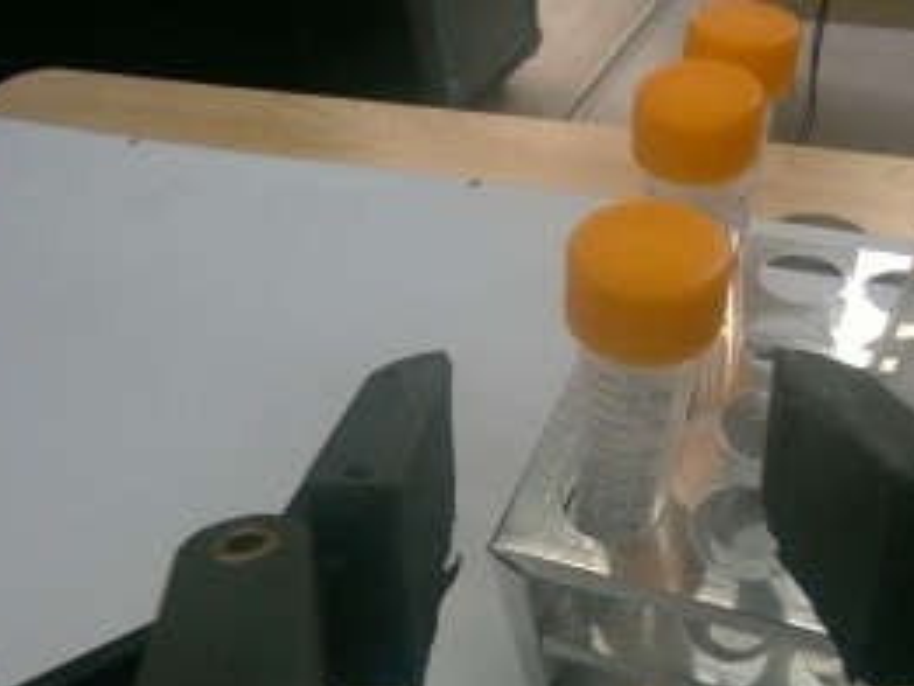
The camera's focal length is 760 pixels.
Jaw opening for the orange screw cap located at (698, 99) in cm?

That'd be about 2.0cm.

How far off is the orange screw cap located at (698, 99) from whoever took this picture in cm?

The depth is 11.9cm.

